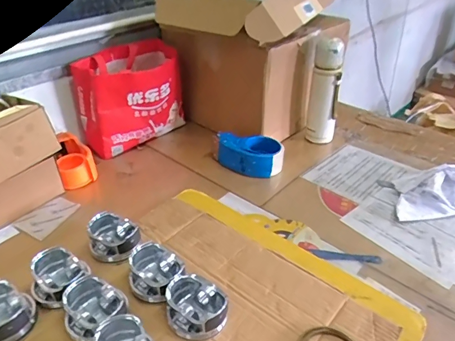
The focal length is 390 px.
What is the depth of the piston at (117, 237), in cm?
66.6
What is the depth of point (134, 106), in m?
0.867
